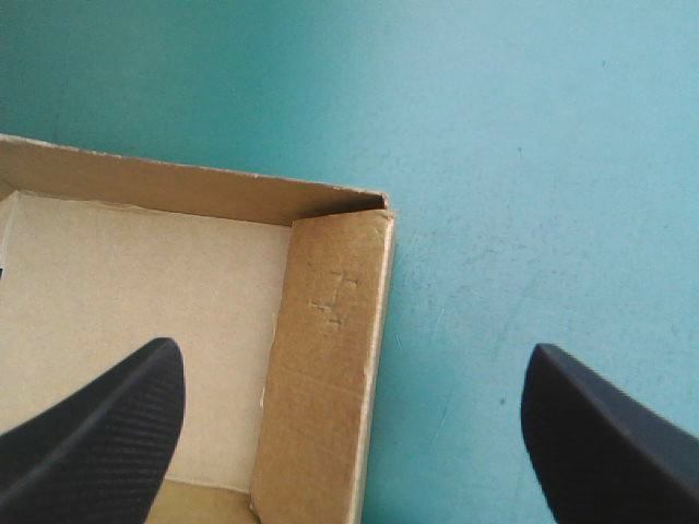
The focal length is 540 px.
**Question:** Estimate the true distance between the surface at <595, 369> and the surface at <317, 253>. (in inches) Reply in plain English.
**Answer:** ~7.5 inches

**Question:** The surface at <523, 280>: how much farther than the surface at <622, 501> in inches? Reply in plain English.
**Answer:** I'd say 10.8 inches.

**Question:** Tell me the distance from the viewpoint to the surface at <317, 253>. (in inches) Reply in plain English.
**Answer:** Approximately 12.2 inches.

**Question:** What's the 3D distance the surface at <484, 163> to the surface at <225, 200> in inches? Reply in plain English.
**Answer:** About 7.0 inches, straight-line.

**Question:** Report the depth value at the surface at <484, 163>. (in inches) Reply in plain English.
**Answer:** Estimated at 14.8 inches.

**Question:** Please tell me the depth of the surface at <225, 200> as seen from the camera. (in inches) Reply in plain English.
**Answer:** The camera is 12.7 inches from the surface at <225, 200>.

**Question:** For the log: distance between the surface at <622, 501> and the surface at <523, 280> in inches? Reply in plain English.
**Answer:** 11.2 inches

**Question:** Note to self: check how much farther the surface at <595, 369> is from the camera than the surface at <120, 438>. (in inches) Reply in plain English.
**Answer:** By about 9.8 inches.

